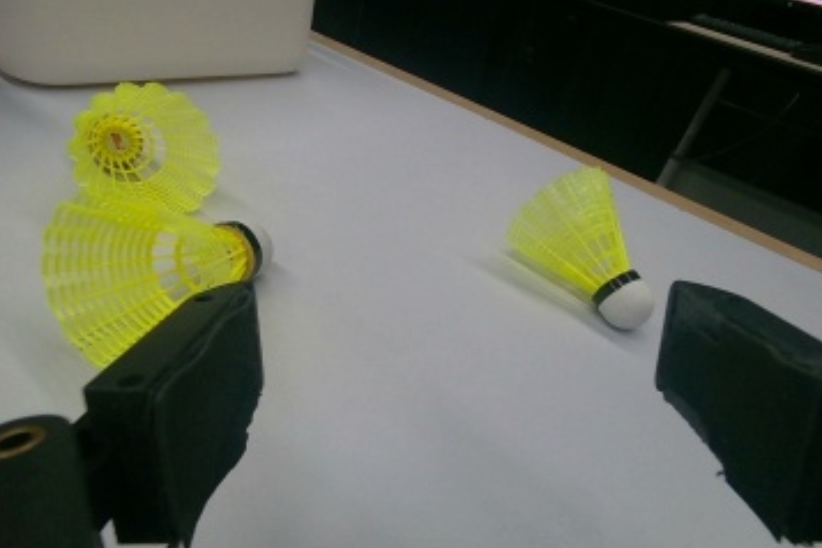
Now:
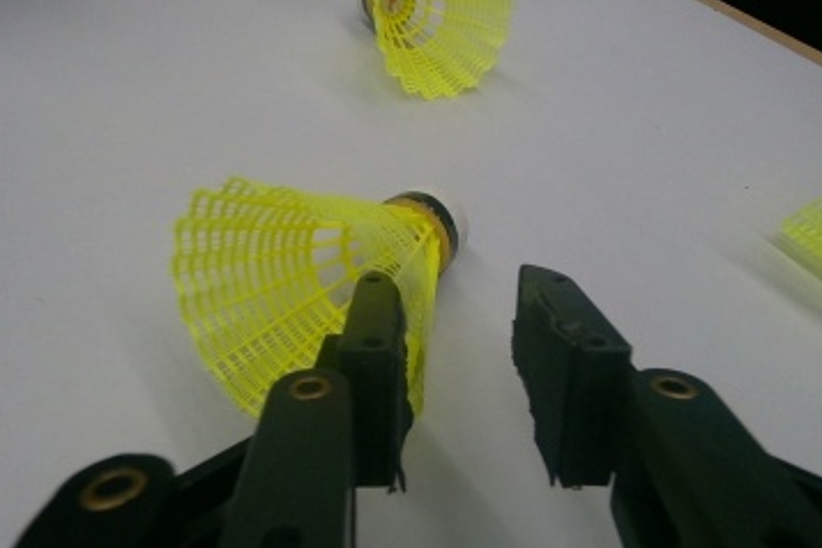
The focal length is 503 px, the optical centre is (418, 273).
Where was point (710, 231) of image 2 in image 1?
[463, 250]
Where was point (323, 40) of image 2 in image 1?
hidden
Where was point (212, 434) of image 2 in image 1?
[76, 385]
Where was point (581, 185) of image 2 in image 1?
[371, 227]
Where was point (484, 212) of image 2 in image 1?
[296, 246]
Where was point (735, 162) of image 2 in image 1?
[488, 210]
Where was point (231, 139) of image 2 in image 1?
hidden
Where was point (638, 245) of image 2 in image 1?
[410, 260]
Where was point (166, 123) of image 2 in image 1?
[38, 198]
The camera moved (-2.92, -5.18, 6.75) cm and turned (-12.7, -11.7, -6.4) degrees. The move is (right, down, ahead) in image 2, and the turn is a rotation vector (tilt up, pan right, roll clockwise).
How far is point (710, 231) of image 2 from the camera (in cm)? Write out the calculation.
Match in image 1: (463, 250)
Lens distortion: small
With the camera's turn undone = (463, 250) rotated by (12.7, 11.7, 6.4) degrees = (583, 143)
Disparity in x = 583 − 710 = -127 px
Pixels from centre = 583 − 418 = 165 px
Depth = (focal length × move right − pixels from centre × move ahead) / disparity = (503 × (-2.92) − 165 × 6.75) / (-127) = (-1468.76 − 1113.75) / (-127) = -2582.51 / (-127) = 20.3 cm
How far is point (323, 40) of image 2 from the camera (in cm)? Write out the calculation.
Match in image 1: hidden, so can't triangulate
Estimated depth ≈ 24.4 cm
